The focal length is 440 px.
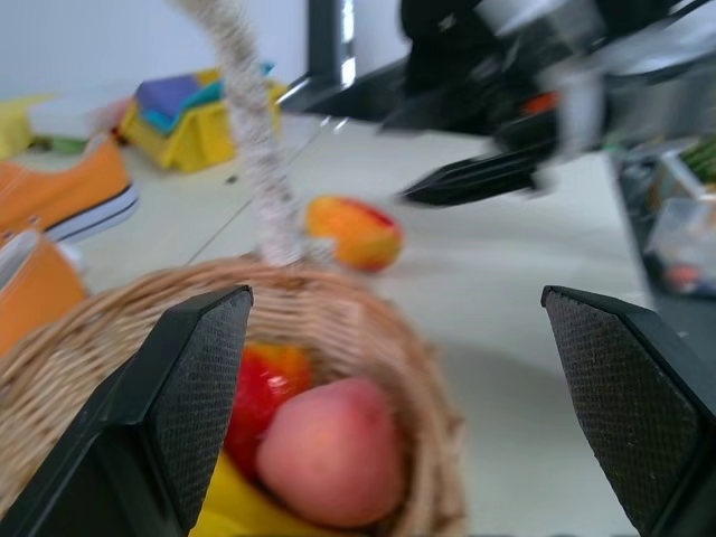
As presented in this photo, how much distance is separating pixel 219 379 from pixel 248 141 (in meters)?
0.126

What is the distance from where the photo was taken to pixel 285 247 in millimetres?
220

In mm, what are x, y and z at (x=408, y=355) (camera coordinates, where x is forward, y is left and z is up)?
(185, -21, -36)

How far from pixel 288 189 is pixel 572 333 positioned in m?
0.148

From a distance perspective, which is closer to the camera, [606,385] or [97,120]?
[606,385]

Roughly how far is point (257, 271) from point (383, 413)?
0.316 feet

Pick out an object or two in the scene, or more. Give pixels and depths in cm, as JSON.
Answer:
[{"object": "pink-orange peach", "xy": [330, 453], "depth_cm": 18.2}]

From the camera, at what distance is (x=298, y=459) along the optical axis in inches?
7.41

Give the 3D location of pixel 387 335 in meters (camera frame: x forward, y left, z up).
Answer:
(0.200, -0.013, -0.029)

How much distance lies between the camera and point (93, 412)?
59mm

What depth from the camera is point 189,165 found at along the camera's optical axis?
0.533 meters

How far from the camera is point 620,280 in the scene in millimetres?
386

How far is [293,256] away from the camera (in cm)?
22.4

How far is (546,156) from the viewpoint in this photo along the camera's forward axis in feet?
0.812

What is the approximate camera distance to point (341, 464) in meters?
0.180

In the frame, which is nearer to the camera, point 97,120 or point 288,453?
point 288,453

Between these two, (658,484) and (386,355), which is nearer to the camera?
(658,484)

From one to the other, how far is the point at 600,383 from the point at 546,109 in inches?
8.25
